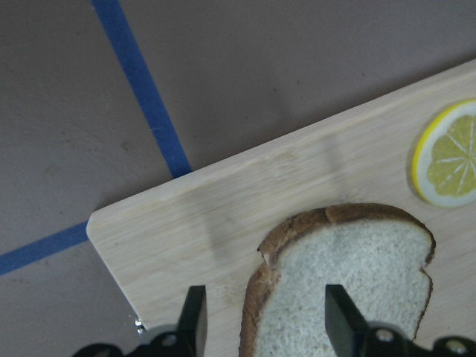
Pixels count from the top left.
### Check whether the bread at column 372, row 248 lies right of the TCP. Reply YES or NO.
YES

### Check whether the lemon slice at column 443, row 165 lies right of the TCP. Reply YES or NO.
YES

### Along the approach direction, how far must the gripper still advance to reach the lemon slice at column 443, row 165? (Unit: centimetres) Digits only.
2.1

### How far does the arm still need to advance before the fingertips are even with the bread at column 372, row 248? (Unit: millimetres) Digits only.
16

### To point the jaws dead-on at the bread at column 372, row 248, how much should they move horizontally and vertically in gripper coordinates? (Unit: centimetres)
right by 5.5 / up by 2.1

